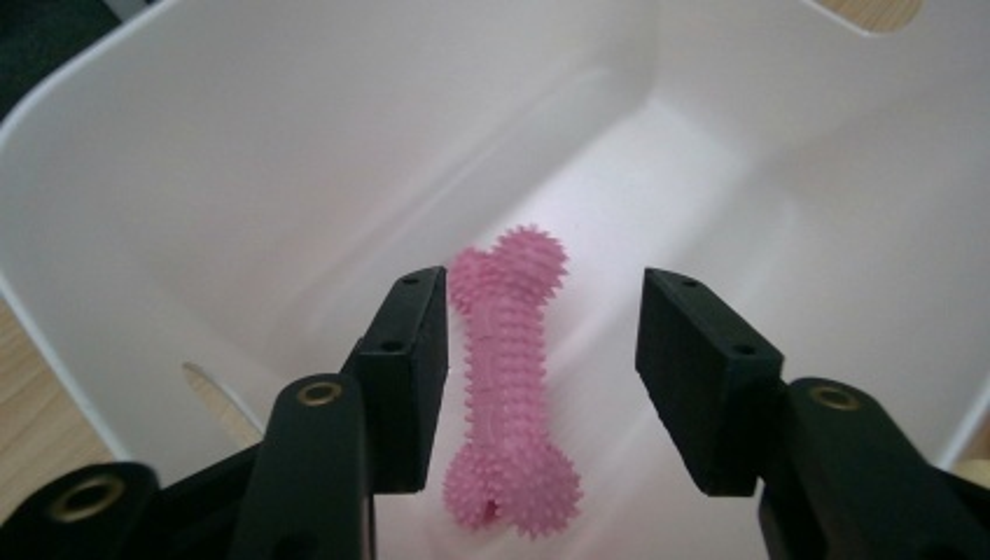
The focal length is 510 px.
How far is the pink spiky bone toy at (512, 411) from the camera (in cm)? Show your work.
Physical size ≈ 11.8 cm
Opposite edges: (512, 232), (512, 523)
Apparent size = 523 - 232 = 291 px
Distance = focal length · physical size / apparent size = 510 · 11.8 / 291 = 20.7 cm
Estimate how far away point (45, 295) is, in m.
0.098
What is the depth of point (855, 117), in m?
0.212
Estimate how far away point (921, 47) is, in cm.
18.2
